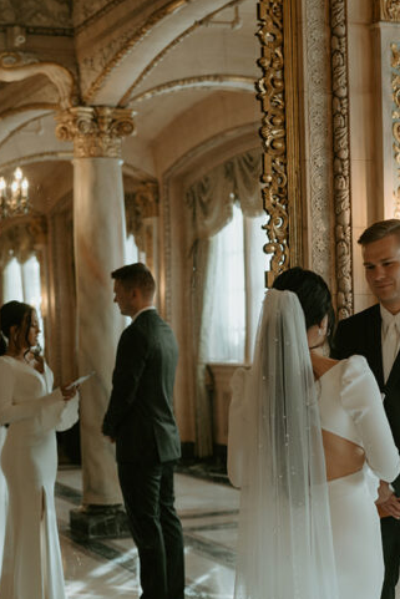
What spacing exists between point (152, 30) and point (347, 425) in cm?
226

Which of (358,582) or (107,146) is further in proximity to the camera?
(107,146)

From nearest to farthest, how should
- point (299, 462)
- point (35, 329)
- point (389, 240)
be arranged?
1. point (299, 462)
2. point (389, 240)
3. point (35, 329)

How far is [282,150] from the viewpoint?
4.90 metres

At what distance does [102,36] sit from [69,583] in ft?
6.89

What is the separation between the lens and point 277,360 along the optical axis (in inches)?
117

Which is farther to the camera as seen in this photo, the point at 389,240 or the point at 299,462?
the point at 389,240

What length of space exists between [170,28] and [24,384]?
4.98 feet

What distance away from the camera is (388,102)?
4897 millimetres

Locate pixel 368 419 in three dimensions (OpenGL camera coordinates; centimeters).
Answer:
(44, -31, -306)

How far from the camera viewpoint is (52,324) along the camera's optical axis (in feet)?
14.8

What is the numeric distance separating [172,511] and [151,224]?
113 cm

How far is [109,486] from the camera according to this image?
15.1ft

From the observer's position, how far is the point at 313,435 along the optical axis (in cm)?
299

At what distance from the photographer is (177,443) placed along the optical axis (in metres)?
4.59

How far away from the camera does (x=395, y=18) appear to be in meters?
4.92

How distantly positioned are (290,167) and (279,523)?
2.22 m

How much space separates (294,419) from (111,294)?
176cm

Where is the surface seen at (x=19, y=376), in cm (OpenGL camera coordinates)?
(-67, -29, -449)

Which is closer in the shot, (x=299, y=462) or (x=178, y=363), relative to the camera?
(x=299, y=462)

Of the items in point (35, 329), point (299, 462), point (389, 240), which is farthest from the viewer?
point (35, 329)

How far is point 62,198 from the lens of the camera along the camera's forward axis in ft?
15.1

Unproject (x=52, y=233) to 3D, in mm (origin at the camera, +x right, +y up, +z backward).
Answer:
(-547, 244, -4530)
